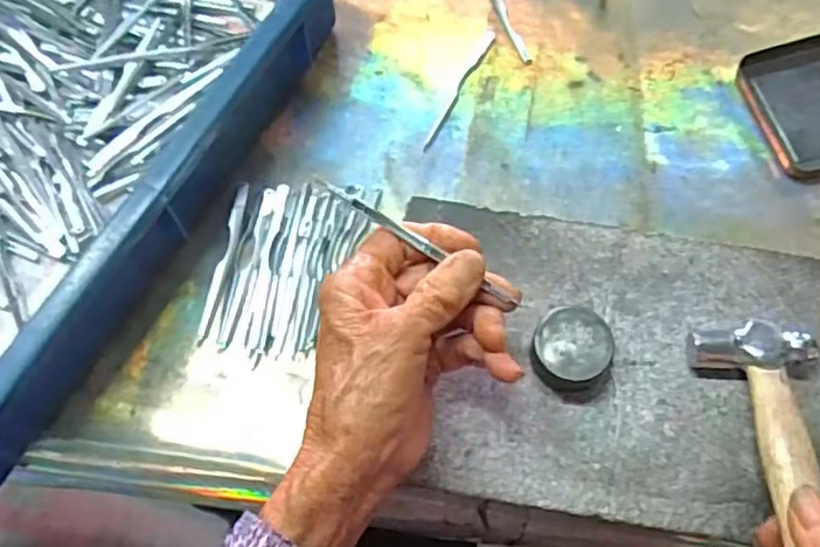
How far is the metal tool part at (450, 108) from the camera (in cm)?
48.0
